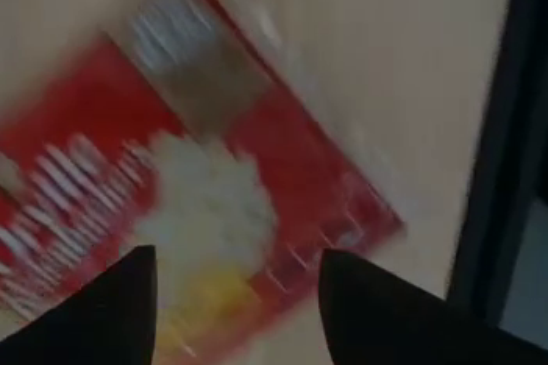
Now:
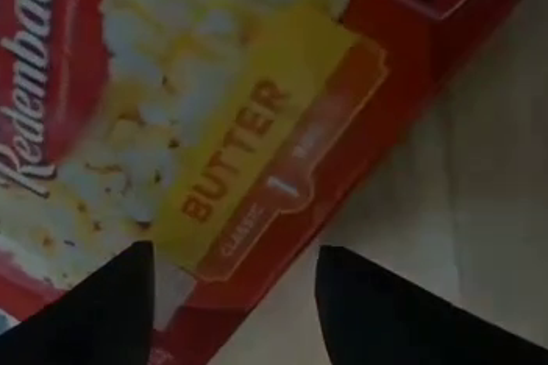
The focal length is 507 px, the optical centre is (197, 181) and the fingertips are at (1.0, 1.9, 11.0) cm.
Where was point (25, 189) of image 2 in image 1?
[15, 313]
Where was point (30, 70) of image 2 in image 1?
[65, 250]
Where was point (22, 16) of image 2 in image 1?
[78, 223]
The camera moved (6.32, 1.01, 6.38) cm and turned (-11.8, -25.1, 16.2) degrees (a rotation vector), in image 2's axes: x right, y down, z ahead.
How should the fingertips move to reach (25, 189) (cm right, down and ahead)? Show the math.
In image 1: (15, 313)
Lens distortion: small
Corrected for the turn = (15, 313) rotated by (11.8, 25.1, -16.2) degrees = (271, 214)
Parallax in x = 271 - 25 = 246 px
Pixels from centre = 271 - 197 = 74 px
Depth = (focal length × move right - pixels from centre × move ahead) / parallax = (507 × 6.32 - 74 × 6.38) / 246 = (3204.24 - 472.12) / 246 = 2732.12 / 246 = 11.1 cm
Right of the camera = (x - centre x) × depth / focal length = (25 - 197) × 11.1 / 507 = -3.8 cm
Down from the camera = (y - centre y) × depth / focal length = (189 - 181) × 11.1 / 507 = 0.2 cm
Offset = (right, down, depth) - fingertips = (-3.8, 0.2, 11.1) - (1.0, 1.9, 11.0) = (-4.8, -1.7, 0.1) cm
Between the fingers? maybe
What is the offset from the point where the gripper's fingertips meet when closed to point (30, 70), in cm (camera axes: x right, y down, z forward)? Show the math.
In image 1: (65, 250)
Lens distortion: small
Corrected for the turn = (65, 250) rotated by (11.8, 25.1, -16.2) degrees = (298, 147)
Parallax in x = 298 - 30 = 268 px
Pixels from centre = 298 - 197 = 101 px
Depth = (focal length × move right - pixels from centre × move ahead) / parallax = (507 × 6.32 - 101 × 6.38) / 268 = (3204.24 - 644.38) / 268 = 2559.86 / 268 = 9.6 cm
Right of the camera = (x - centre x) × depth / focal length = (30 - 197) × 9.6 / 507 = -3.2 cm
Down from the camera = (y - centre y) × depth / focal length = (70 - 181) × 9.6 / 507 = -2.1 cm
Offset = (right, down, depth) - fingertips = (-3.2, -2.1, 9.6) - (1.0, 1.9, 11.0) = (-4.2, -4.0, -1.4) cm
Between the fingers? no
